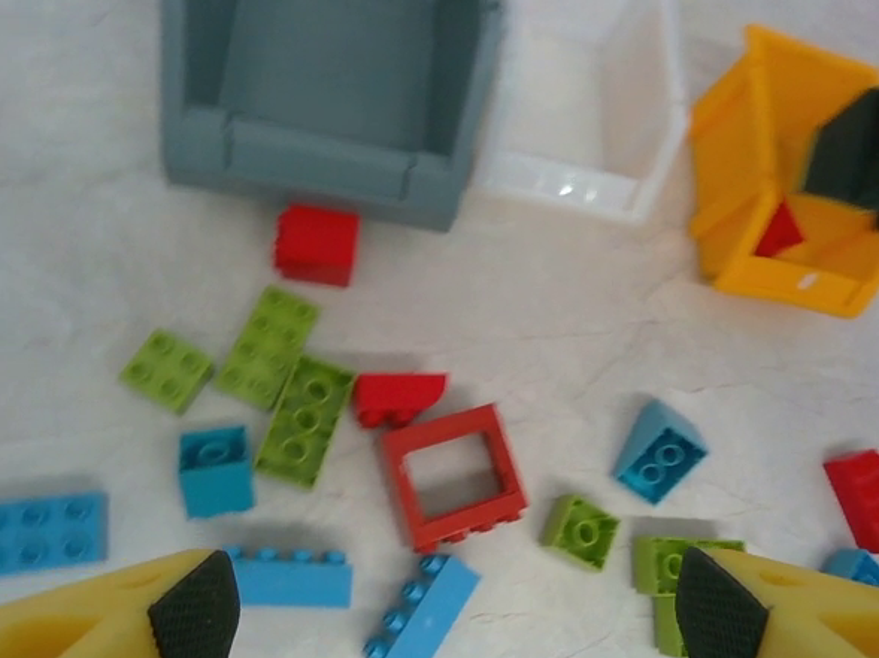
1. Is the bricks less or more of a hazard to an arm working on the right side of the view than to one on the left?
Less
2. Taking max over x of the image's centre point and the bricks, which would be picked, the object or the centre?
The centre
